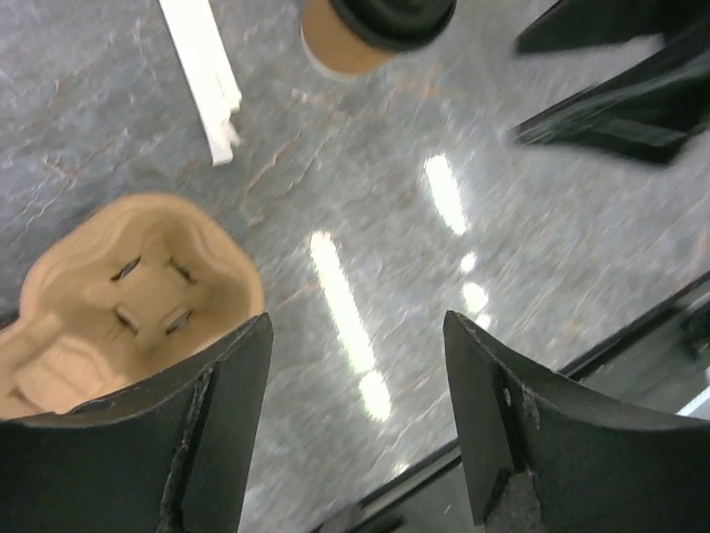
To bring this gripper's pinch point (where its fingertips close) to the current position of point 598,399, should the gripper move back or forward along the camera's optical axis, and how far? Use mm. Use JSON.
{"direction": "back", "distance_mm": 71}

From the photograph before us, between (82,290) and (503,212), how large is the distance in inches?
13.31

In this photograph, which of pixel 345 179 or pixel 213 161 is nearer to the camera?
pixel 213 161

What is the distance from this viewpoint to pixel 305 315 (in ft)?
1.09

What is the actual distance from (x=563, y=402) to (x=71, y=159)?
0.30m

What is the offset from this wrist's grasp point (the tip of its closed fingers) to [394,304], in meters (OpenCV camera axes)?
(0.029, 0.012, 0.213)

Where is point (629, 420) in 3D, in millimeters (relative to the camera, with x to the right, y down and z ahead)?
(38, 22, 61)

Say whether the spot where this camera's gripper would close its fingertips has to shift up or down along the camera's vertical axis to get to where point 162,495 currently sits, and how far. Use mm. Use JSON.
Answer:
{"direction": "down", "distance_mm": 18}

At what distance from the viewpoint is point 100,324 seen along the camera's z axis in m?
0.25

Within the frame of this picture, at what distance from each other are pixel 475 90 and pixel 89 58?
0.30 meters

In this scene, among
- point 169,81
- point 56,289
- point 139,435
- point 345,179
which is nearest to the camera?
point 139,435

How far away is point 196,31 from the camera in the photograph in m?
0.29

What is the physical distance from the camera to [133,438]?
0.06 m

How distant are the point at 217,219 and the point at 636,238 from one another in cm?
44.8

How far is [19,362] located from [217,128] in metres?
0.18

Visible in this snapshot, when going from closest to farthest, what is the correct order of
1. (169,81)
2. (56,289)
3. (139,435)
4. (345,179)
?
(139,435), (56,289), (169,81), (345,179)

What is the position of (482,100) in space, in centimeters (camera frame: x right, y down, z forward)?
(10.9, -15.1, 39.0)

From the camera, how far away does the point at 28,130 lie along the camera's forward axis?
0.26 m

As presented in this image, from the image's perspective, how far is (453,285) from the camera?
38.6cm

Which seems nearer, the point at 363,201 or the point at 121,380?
the point at 121,380

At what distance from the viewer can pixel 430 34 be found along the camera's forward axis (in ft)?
0.84

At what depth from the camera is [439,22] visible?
0.841 feet

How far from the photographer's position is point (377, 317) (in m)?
0.36

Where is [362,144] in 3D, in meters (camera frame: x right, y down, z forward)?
(0.001, -0.098, 0.345)

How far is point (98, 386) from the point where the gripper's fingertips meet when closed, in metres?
0.16

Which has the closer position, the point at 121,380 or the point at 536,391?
the point at 536,391

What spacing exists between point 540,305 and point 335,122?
0.869 ft
